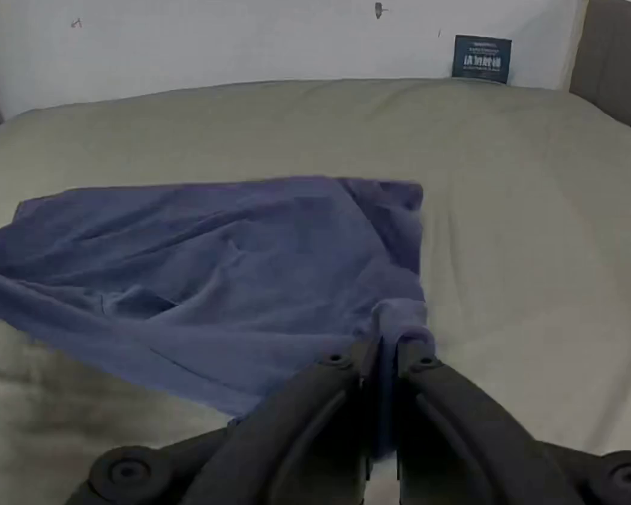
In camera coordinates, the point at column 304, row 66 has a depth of 854 mm.
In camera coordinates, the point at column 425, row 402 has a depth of 71 mm.
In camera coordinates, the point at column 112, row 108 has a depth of 828 mm.
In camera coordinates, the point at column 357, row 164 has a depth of 489 mm.
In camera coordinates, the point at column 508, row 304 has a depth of 290 mm.
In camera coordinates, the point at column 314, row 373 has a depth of 86 mm.
